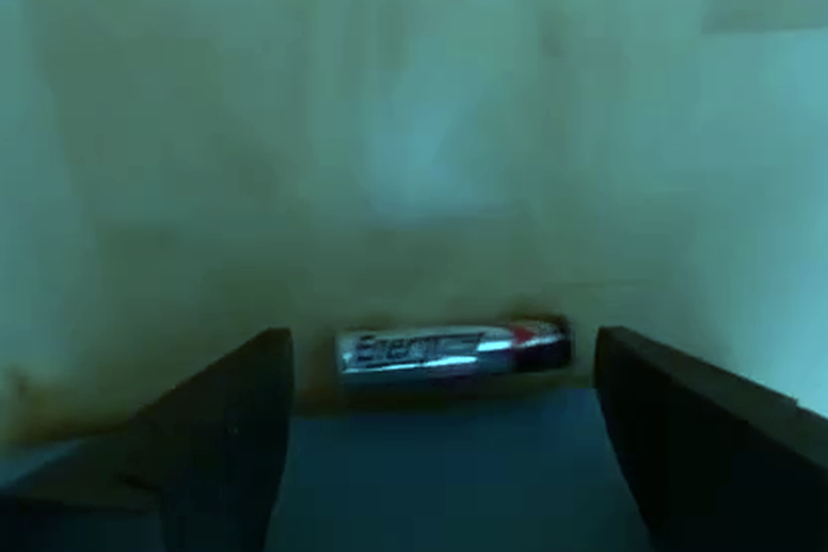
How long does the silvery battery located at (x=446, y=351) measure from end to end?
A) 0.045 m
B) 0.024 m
A
